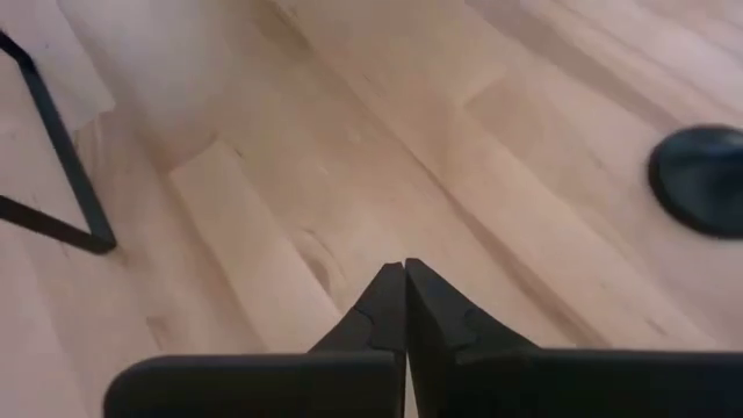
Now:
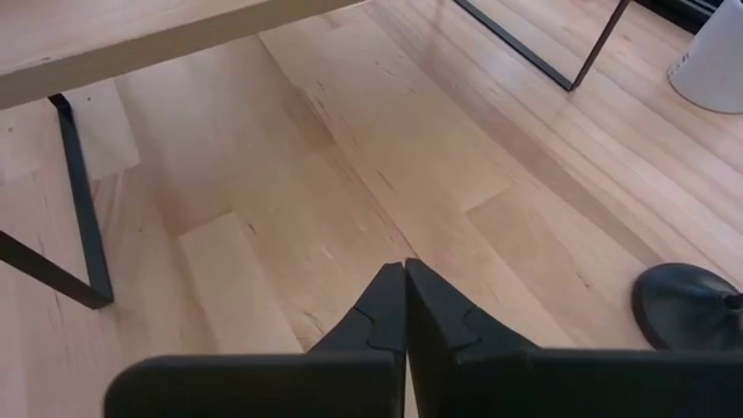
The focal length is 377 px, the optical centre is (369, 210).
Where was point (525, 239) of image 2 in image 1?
[530, 125]
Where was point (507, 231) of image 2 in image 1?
[510, 119]
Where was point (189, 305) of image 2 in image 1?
[191, 239]
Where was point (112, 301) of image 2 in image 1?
[115, 245]
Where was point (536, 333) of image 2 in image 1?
[547, 219]
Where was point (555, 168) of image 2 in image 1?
[560, 43]
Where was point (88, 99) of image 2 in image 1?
[46, 46]
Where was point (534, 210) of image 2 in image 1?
[538, 93]
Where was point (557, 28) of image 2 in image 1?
out of view
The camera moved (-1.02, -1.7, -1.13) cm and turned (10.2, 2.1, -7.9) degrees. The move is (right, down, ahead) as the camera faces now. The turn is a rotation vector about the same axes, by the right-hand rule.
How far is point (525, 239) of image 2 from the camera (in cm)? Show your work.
Match in image 1: (530, 125)
Lens distortion: small
Without the rotation = (530, 125) rotated by (-10.2, -2.1, 7.9) degrees = (516, 215)
Parallax in y = 215 - 239 = -24 px
Pixels from centre = 215 - 210 = 5 px
Depth = (focal length * move down - pixels from centre * move ahead) / parallax = (377 * (-1.7) - 5 * (-1.13)) / (-24) = (-640.9 - (-5.65)) / (-24) = -635.25 / (-24) = 26.5 cm
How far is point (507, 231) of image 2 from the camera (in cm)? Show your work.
Match in image 1: (510, 119)
Lens distortion: small
Without the rotation = (510, 119) rotated by (-10.2, -2.1, 7.9) degrees = (498, 207)
Parallax in y = 207 - 231 = -24 px
Pixels from centre = 207 - 210 = -3 px
Depth = (focal length * move down - pixels from centre * move ahead) / parallax = (377 * (-1.7) - (-3) * (-1.13)) / (-24) = (-640.9 - 3.39) / (-24) = -644.29 / (-24) = 26.8 cm
